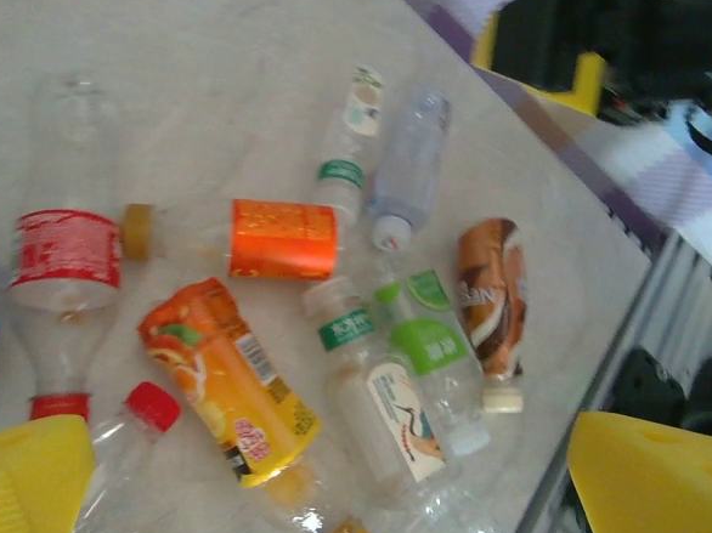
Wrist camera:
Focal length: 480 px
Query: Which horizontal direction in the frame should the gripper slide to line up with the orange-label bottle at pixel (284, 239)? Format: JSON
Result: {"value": "left"}
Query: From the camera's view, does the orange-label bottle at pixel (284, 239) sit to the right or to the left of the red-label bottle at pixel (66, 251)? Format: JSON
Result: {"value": "right"}
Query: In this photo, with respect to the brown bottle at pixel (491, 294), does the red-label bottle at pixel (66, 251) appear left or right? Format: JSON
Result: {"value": "left"}
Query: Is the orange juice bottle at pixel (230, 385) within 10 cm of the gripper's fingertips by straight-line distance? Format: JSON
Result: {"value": false}
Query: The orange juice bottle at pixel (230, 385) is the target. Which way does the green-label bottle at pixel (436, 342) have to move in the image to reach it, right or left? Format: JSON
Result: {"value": "left"}
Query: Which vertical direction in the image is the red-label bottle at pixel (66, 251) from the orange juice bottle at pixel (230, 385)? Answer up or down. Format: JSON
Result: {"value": "up"}
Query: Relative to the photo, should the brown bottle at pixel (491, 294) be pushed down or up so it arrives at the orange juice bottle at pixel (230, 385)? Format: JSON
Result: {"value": "down"}
